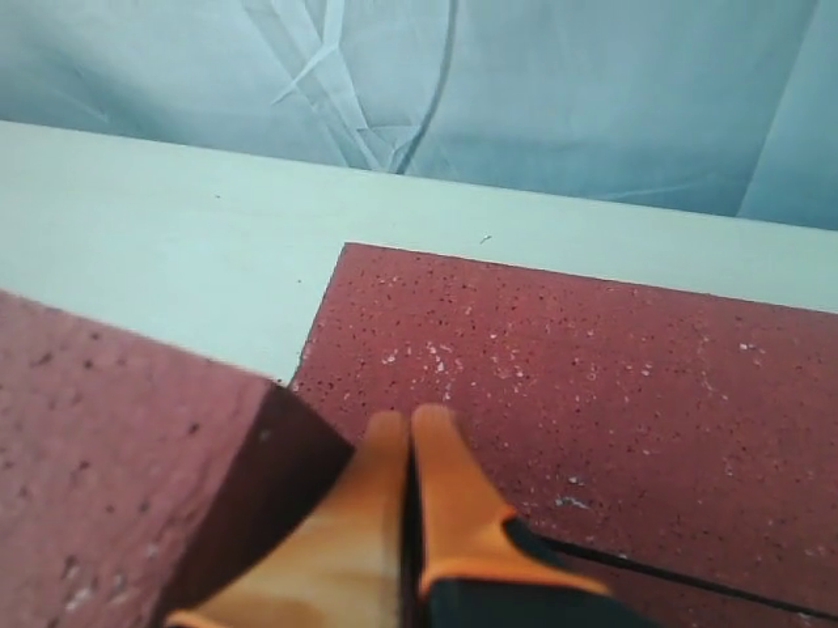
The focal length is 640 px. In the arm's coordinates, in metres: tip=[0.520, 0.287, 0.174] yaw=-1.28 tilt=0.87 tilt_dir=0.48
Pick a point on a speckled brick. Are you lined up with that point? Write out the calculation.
Speckled brick: pixel (656, 424)
Where the gripper would land, going straight down: (489, 548)
Offset right in the picture ≈ 0.069 m
Offset up in the picture ≈ 0.046 m
Picture right, in the arm's axes = (cos(yaw), sin(yaw)) = (cos(-1.28), sin(-1.28)) = (0.287, -0.958)
Picture up, in the arm's axes = (-sin(yaw), cos(yaw)) = (0.958, 0.287)
Move = offset right × picture right + offset up × picture up = 0.069 × (0.287, -0.958) + 0.046 × (0.958, 0.287) = (0.064, -0.053) m
Target = tip + move = (0.520, 0.287) + (0.064, -0.053) = (0.584, 0.234) m
Length of the move = √(0.064² + (-0.053)²) = 0.083 m
Lined up (within 0.02 m)? 0.083 ≥ 0.02, so no
